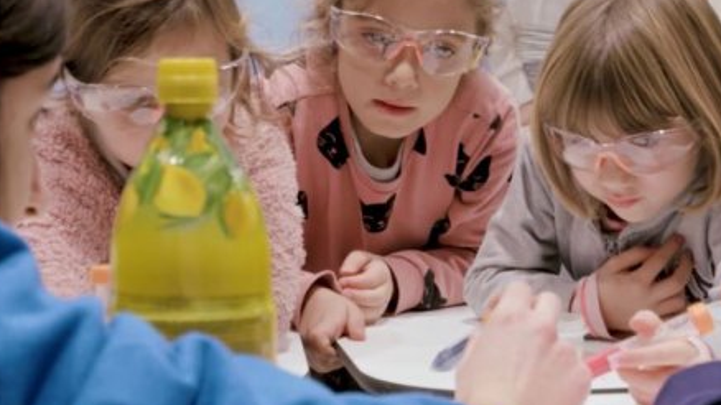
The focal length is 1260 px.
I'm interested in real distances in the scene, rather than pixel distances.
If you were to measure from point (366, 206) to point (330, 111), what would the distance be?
0.48ft

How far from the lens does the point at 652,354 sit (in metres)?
1.06

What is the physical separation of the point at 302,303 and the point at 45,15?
86 centimetres

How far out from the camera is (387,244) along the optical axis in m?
1.83

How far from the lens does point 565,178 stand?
4.78 ft

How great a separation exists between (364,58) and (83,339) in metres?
1.14

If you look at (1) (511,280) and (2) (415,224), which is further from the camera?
(2) (415,224)

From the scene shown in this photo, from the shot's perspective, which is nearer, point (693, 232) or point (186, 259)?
point (186, 259)

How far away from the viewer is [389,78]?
1.65 metres

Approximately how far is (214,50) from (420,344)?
1.33 feet

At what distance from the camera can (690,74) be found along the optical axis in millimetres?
1338

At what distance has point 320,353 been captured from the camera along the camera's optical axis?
1.40 m

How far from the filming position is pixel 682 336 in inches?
43.6

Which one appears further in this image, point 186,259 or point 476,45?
point 476,45

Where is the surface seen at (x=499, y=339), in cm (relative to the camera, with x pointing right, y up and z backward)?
(10, -10, -89)

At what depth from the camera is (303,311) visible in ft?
4.92

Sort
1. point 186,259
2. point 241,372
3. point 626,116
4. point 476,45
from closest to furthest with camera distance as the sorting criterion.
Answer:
point 241,372, point 186,259, point 626,116, point 476,45

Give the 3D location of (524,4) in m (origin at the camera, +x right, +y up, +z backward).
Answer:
(0.47, 0.58, -3.62)

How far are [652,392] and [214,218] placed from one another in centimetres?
48

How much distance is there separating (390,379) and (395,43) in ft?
1.85

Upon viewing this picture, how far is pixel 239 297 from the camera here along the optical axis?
0.76 metres

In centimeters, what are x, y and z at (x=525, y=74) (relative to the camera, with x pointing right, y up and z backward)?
(48, 37, -362)

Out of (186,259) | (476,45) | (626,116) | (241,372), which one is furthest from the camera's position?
(476,45)
